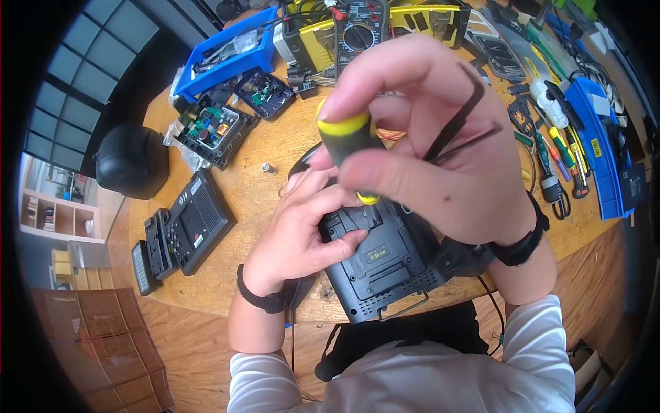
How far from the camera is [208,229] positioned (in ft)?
1.10

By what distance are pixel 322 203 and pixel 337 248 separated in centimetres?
4.6

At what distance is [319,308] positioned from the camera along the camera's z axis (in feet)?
1.02

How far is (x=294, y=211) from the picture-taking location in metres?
0.20

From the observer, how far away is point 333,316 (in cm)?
30.7

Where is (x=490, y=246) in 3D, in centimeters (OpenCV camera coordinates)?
(11.7, 3.4, 13.8)

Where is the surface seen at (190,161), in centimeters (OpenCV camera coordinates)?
(-34.4, -9.4, 37.8)

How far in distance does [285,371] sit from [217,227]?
0.27 metres

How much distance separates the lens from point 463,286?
0.28 meters

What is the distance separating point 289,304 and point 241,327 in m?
0.08

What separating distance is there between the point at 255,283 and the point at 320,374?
14.54 inches

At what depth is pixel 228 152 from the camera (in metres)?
0.35

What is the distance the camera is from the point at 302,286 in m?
0.28

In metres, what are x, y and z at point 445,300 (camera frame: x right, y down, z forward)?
(0.157, 0.149, 0.277)

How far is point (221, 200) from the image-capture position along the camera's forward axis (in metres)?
0.35

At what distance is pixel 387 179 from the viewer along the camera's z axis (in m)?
0.09

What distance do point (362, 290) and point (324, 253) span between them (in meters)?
0.06
